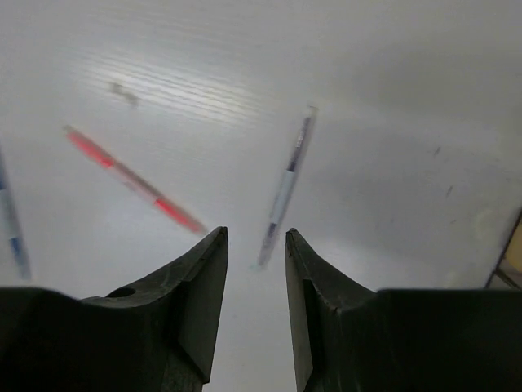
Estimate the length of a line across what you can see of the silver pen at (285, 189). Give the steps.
True span ≈ 15.0 cm
Edge pixels: (259, 266), (313, 107)
Span in pixels = √((313 - 259)² + (266 - 107)²) = 168 px
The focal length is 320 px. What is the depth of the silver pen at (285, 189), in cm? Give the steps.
Depth = focal length × true span / span in pixels = 320 × 15.0 / 168 = 28.6 cm
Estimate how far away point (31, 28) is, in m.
0.250
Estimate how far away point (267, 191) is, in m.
0.277
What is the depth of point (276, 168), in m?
0.271
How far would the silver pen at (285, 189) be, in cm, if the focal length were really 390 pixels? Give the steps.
Depth = focal length × true span / span in pixels = 390 × 15.0 / 168 = 34.8 cm
